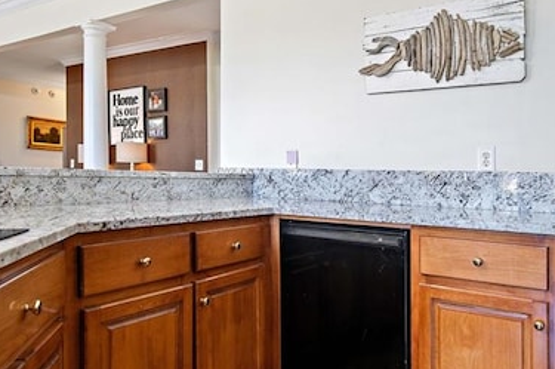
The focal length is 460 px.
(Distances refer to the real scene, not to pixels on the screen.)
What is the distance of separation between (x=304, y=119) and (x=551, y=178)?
4.08 feet

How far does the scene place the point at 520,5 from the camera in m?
1.79

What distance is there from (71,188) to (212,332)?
0.82 metres

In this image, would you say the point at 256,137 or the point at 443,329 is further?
the point at 256,137

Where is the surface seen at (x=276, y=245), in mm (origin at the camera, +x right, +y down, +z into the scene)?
(2, 259, 1966)

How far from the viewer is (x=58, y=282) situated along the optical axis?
4.06 feet

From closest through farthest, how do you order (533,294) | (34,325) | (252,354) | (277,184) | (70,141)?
(34,325), (533,294), (252,354), (277,184), (70,141)

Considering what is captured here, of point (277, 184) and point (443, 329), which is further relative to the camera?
point (277, 184)

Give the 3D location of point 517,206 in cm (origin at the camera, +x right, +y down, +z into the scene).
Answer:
(99, 9, 179)

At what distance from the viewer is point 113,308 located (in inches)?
55.9

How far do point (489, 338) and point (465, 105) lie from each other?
3.31 feet

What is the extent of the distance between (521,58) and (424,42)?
44cm

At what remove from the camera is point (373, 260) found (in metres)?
1.66

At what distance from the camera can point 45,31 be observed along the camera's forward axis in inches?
157

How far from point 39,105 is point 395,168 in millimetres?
7060

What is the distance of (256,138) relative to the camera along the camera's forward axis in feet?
8.69

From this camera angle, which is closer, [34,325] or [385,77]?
[34,325]

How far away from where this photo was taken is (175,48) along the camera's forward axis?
511 cm

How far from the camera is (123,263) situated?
144 centimetres

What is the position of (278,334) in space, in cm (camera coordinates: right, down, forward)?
(1, 64, 196)

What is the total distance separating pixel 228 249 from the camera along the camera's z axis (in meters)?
1.79

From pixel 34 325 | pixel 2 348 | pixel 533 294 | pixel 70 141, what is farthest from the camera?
pixel 70 141

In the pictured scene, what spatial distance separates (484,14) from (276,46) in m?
1.13
